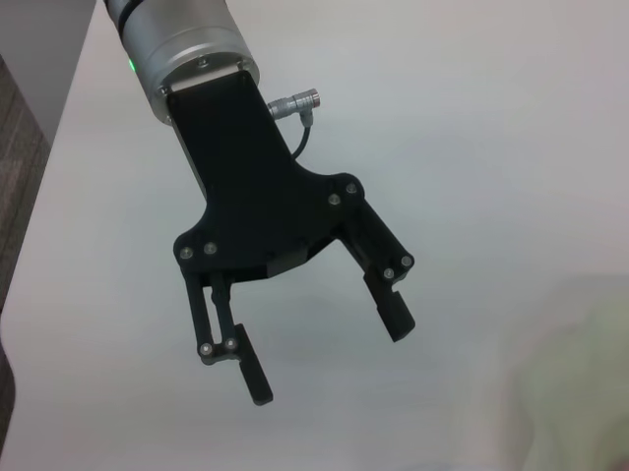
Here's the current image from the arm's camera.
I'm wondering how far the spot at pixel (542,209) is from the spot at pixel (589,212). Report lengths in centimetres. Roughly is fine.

4

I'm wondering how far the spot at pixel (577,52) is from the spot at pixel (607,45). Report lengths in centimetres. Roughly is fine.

4

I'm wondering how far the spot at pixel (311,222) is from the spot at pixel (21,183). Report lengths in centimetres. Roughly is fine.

134

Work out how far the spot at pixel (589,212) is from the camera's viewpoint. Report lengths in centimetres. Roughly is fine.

48

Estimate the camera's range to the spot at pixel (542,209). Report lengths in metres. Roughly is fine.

0.48

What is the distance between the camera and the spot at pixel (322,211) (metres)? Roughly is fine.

0.25

